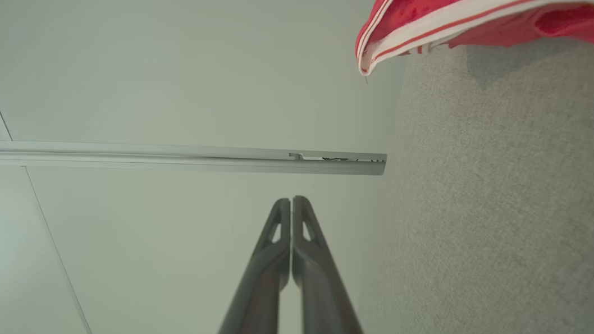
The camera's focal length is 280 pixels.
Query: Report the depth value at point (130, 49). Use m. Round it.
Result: Approximately 0.63 m.
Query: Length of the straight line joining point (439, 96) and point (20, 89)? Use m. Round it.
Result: Approximately 0.90 m.
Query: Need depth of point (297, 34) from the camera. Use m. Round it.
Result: Approximately 0.63 m.
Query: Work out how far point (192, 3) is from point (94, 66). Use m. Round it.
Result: Approximately 0.28 m.
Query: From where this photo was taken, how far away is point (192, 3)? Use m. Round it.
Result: Approximately 0.60 m.
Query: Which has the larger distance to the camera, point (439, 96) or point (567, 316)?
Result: Point (439, 96).
